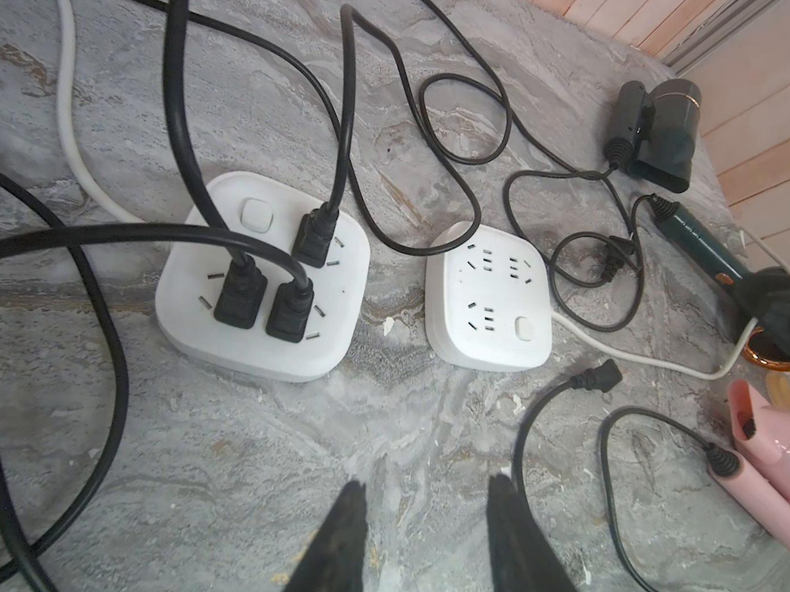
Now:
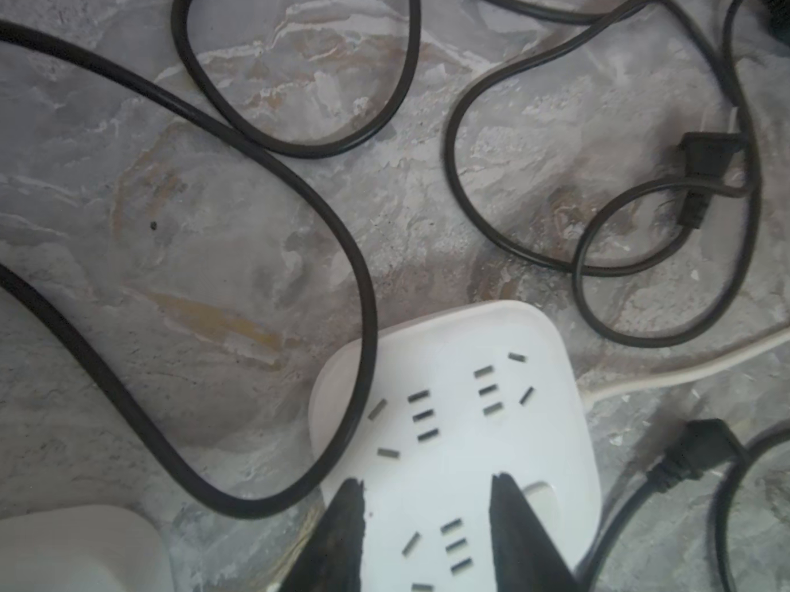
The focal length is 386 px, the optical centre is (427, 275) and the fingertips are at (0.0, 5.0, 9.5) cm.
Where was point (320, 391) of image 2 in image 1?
[447, 232]
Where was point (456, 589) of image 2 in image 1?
[485, 335]
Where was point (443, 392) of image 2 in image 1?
[496, 257]
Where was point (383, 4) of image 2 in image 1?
[492, 125]
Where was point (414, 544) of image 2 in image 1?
[473, 306]
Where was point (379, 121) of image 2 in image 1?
[482, 161]
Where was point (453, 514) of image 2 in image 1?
[491, 305]
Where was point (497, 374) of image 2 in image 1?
[518, 264]
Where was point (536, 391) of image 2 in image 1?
[532, 282]
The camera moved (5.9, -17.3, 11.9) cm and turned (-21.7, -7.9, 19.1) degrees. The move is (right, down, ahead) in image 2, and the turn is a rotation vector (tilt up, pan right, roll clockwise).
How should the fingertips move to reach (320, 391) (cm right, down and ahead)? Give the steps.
Match in image 1: (447, 232)
Lens distortion: small
With the camera's turn undone = (447, 232) rotated by (21.7, 7.9, -19.1) degrees = (462, 55)
Disparity in y = 55 - 391 = -336 px
Pixels from centre = 55 - 275 = -220 px
Depth = (focal length × move down - pixels from centre × move ahead) / disparity = (386 × (-17.3) - (-220) × 11.9) / (-336) = (-6677.8 - (-2618)) / (-336) = -4059.8 / (-336) = 12.1 cm
Right of the camera ≈ -3.3 cm
Down from the camera ≈ 3.4 cm
From the fingertips = (right, down, depth) - fingertips = (-3.3, 3.4, 12.1) - (0.0, 5.0, 9.5) = (-3.3, -1.6, 2.6) cm
Between the fingers? no
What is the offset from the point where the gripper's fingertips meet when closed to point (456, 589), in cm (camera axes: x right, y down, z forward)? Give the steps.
Match in image 1: (485, 335)
Lens distortion: small
With the camera's turn undone = (485, 335) rotated by (21.7, 7.9, -19.1) degrees = (535, 156)
Disparity in y = 156 - 589 = -433 px
Pixels from centre = 156 - 275 = -119 px
Depth = (focal length × move down - pixels from centre × move ahead) / disparity = (386 × (-17.3) - (-119) × 11.9) / (-433) = (-6677.8 - (-1416.1)) / (-433) = -5261.7 / (-433) = 12.2 cm
Right of the camera ≈ 0.9 cm
Down from the camera ≈ 9.3 cm
From the fingertips = (right, down, depth) - fingertips = (0.9, 9.3, 12.2) - (0.0, 5.0, 9.5) = (0.9, 4.3, 2.7) cm
Between the fingers? no
